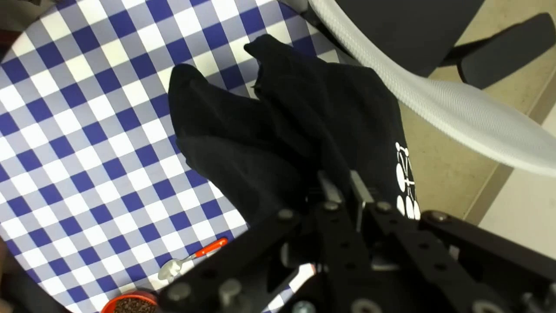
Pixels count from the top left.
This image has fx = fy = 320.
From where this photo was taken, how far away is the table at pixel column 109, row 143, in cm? That's 69.8 cm.
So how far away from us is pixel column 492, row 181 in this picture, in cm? It's roughly 173.9 cm from the lens.
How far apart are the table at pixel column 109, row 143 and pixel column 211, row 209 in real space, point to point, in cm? I get 26.9 cm.
